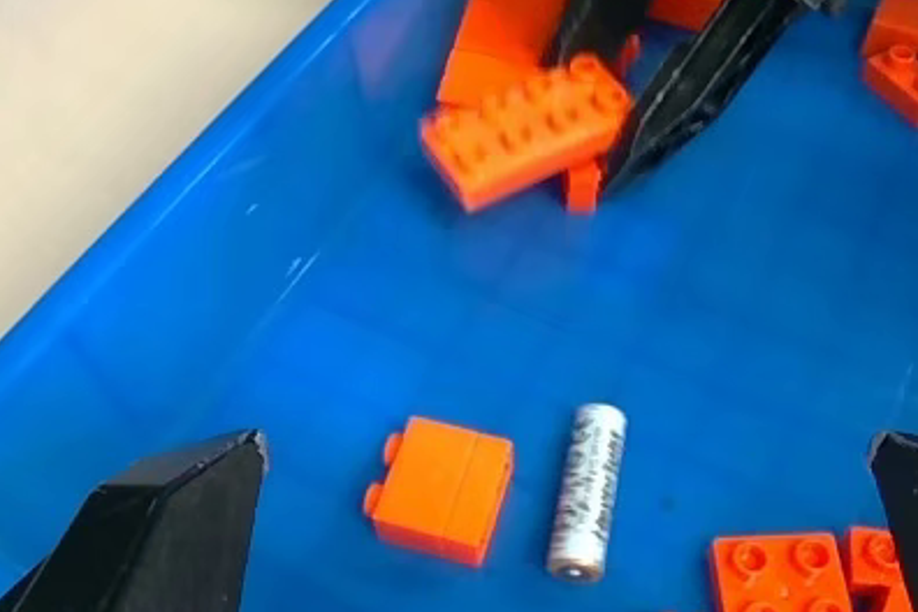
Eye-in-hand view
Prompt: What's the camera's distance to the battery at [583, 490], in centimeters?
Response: The depth is 22.3 centimeters.

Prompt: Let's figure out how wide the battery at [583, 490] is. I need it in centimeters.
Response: The battery at [583, 490]: about 1.4 centimeters.

